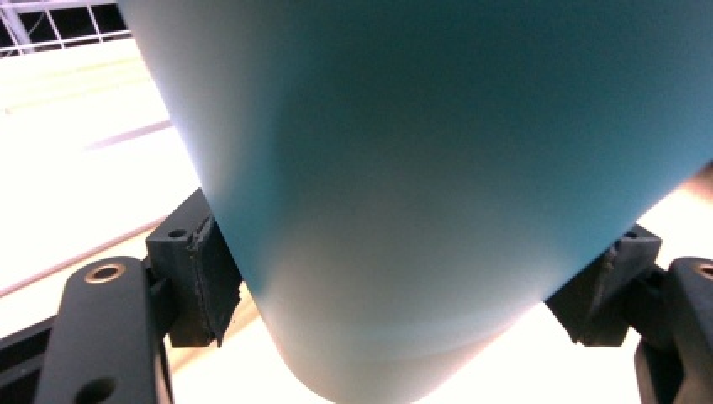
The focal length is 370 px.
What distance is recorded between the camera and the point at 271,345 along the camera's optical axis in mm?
180

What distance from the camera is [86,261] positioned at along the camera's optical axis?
20.3 cm

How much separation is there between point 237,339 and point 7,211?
16.7cm

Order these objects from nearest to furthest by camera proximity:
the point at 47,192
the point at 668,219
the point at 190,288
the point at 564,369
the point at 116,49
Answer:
the point at 190,288
the point at 564,369
the point at 47,192
the point at 668,219
the point at 116,49

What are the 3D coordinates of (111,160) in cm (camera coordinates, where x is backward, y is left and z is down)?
(-26.0, 17.5, -3.0)

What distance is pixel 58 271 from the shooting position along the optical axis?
19.8cm

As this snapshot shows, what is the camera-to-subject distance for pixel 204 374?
0.549 feet

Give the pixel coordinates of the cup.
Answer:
(438, 152)

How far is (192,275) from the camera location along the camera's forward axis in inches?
2.88

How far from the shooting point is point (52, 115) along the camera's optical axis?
0.957 ft

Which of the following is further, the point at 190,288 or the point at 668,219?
the point at 668,219

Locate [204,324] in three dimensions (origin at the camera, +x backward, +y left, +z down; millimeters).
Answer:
(-78, 33, 26)

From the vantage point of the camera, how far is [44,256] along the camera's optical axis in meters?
0.197

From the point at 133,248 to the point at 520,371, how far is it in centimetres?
22.4

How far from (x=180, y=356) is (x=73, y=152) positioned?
18.6 cm

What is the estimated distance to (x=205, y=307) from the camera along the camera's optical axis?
0.077 m

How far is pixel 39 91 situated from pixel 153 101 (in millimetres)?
97

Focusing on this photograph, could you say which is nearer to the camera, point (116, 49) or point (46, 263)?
point (46, 263)
